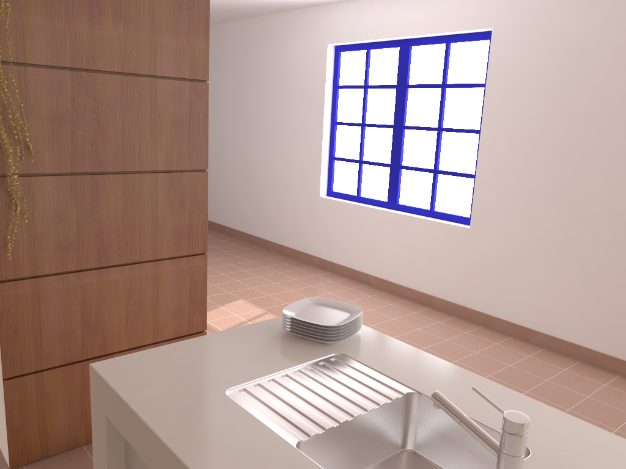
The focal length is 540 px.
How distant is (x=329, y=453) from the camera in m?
1.22

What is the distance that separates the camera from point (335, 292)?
468 cm

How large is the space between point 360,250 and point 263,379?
364cm

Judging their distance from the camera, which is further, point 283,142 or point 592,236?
point 283,142

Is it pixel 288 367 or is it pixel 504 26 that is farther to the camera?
pixel 504 26

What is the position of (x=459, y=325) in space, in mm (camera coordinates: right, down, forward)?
(1095, 683, 4054)

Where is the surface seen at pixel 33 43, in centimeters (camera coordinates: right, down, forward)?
(-101, -69, 197)

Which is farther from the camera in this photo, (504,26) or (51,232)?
(504,26)

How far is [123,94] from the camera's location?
2210 mm

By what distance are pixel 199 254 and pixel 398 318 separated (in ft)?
6.61

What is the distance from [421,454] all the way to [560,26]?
3.07 metres

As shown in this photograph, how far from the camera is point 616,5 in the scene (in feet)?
10.4

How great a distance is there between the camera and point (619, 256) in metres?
3.31

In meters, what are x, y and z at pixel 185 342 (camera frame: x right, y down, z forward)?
(-0.38, 0.32, 1.60)

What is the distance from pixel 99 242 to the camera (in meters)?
2.27

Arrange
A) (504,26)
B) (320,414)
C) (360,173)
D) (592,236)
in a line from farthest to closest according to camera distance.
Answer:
(360,173) → (504,26) → (592,236) → (320,414)

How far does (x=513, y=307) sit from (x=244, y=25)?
13.7 ft

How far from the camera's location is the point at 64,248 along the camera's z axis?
218 cm

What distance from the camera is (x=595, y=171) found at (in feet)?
11.0

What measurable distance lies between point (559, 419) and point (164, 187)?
1796mm

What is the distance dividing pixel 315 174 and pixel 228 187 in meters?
1.62

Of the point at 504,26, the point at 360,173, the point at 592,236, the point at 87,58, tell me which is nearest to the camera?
the point at 87,58

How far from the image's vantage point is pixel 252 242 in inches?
248
